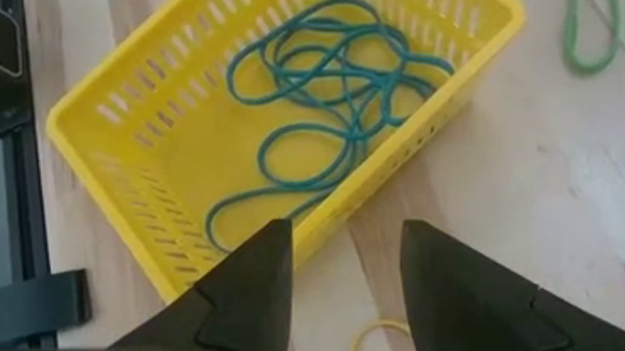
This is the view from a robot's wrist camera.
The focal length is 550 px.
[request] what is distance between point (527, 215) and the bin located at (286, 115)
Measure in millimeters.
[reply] 110 mm.
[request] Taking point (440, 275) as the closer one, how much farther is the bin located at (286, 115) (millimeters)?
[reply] 164 mm.
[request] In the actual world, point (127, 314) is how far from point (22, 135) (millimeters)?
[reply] 121 mm.
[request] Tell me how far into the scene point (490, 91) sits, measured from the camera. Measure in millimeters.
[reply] 234 mm.
